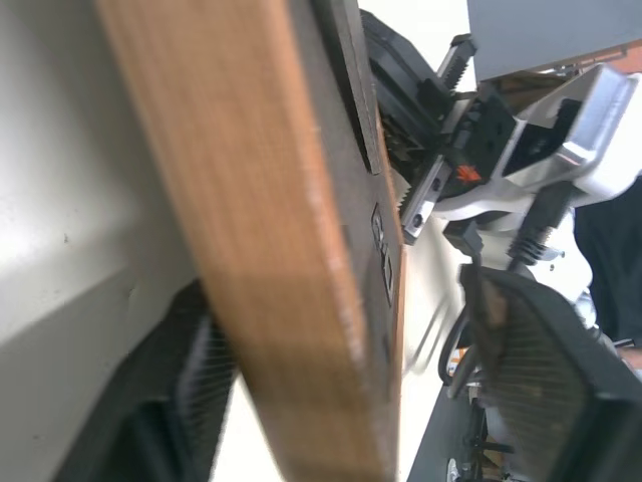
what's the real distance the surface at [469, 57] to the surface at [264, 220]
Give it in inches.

Approximately 7.8 in

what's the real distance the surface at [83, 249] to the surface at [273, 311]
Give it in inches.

Approximately 1.9 in

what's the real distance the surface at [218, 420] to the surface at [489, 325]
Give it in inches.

Approximately 2.3 in

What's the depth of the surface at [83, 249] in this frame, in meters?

Approximately 0.082 m

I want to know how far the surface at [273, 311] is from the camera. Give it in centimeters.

Approximately 6.2 cm

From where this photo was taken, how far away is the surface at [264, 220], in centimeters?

Approximately 5.9 cm

